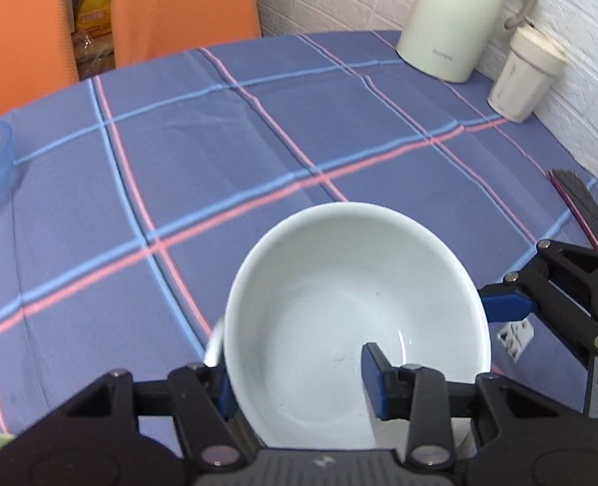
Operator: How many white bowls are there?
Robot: There is one white bowl.
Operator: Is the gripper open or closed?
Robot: The gripper is open, with its fingers apart.
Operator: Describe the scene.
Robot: A white bowl is in front of the black gripper, over a table covered with a blue cloth with pink and light blue stripes. A pale pitcher-like container and a white cup stand near a white brick-patterned wall at the back. Orange surfaces are visible beyond the table at the top left.
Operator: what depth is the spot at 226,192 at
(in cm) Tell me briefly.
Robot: Its depth is about 26.9 centimeters.
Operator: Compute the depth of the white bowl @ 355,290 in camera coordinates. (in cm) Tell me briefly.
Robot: 15.4 centimeters or so.
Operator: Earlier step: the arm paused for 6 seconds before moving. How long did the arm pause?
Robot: 6 seconds
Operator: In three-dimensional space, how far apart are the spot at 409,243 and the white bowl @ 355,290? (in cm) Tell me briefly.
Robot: Just about 3.3 centimeters.
